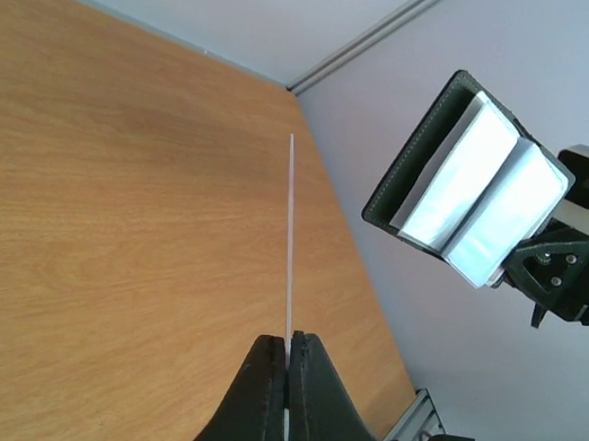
How much distance separates the camera from the spot at pixel (507, 319) in cm?
The z-distance from the camera to the spot at pixel (507, 319) is 83.8 centimetres.
Is it the case that the spot at pixel (17, 59) lies farther from the camera than the spot at pixel (296, 53)?
No
the spot at pixel (242, 226) further from lens than the spot at pixel (546, 1)
No
I want to know how far the spot at pixel (465, 89) is from the camera. I need it in cm.
From where the picture was taken, the spot at pixel (465, 89) is about 25.2 centimetres away.
Give an estimate of the distance between the spot at pixel (465, 89) and the spot at pixel (242, 226). I need it in cm.
The real-world distance between the spot at pixel (465, 89) and the spot at pixel (242, 226) is approximately 43.8 centimetres.
Guess how far the spot at pixel (502, 261) is from the lens. I need it in cm.
From the lens, the spot at pixel (502, 261) is about 33.0 centimetres away.
